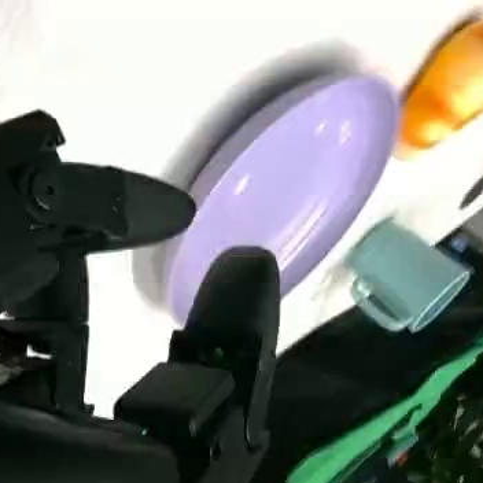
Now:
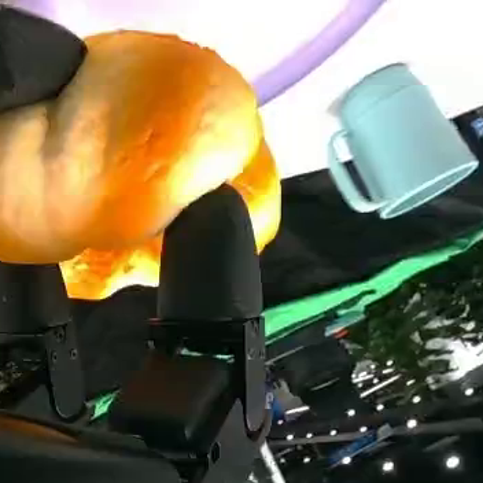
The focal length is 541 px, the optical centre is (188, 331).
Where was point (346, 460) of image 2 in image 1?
out of view
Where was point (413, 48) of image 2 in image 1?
[390, 209]
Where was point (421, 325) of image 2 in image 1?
[477, 438]
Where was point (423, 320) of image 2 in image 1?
[476, 432]
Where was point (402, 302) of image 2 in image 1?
[449, 419]
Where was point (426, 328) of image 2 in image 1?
[481, 440]
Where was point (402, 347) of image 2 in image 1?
[466, 465]
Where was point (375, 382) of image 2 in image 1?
out of view
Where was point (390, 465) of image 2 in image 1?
out of view
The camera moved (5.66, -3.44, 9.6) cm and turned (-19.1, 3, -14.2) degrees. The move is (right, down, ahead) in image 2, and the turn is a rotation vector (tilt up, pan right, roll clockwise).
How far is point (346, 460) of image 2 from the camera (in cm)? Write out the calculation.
In image 1: out of view, so can't triangulate
Depth by eye ≈ 479.5 cm
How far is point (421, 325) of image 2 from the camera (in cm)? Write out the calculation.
In image 1: (477, 438)
Lens distortion: small
With the camera's turn undone = (477, 438) rotated by (19.1, -3, 14.2) degrees = (423, 318)
Parallax in y = 318 - 325 = -7 px, too small to triangulate
Depth by eye ≈ 416.2 cm
